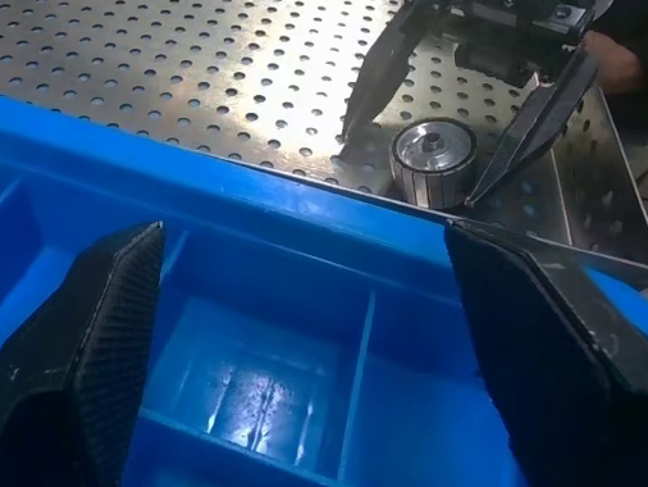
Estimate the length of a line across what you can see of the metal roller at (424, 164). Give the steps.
True span ≈ 3.5 cm
Endpoints: (391, 164), (474, 164)
Span in the image = 474 - 391 = 83 px
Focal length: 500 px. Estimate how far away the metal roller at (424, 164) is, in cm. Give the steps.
Depth = focal length · true span / span in the image = 500 · 3.5 / 83 = 21.1 cm
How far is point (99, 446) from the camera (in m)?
0.065
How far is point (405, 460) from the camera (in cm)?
14.6
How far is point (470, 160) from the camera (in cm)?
21.1
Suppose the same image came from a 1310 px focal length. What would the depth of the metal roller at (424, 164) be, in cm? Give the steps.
Depth = focal length · true span / span in the image = 1310 · 3.5 / 83 = 55.2 cm
